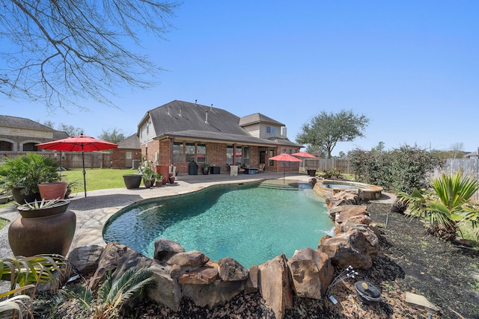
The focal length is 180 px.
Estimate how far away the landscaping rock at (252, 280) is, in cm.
231.8
